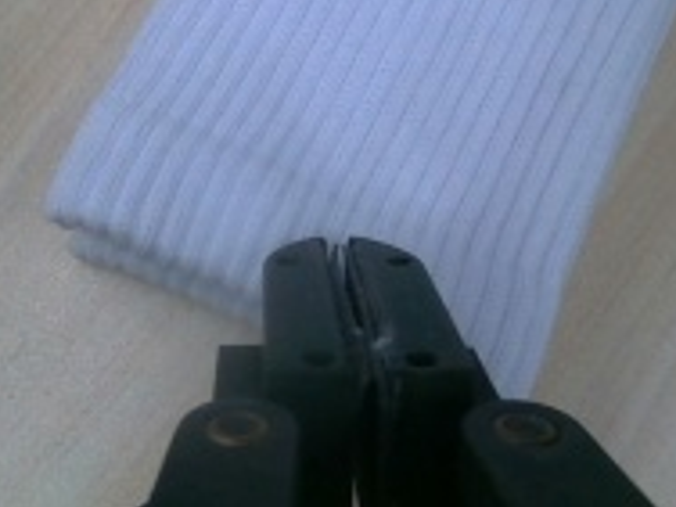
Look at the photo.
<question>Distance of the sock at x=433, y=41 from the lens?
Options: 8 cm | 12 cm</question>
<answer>12 cm</answer>
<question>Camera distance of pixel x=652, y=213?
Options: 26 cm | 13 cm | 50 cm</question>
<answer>13 cm</answer>
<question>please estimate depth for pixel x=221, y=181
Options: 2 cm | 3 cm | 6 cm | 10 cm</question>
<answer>10 cm</answer>
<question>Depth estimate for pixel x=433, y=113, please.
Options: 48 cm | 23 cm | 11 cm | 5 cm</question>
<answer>11 cm</answer>
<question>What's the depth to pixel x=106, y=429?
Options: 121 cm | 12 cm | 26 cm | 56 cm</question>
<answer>12 cm</answer>
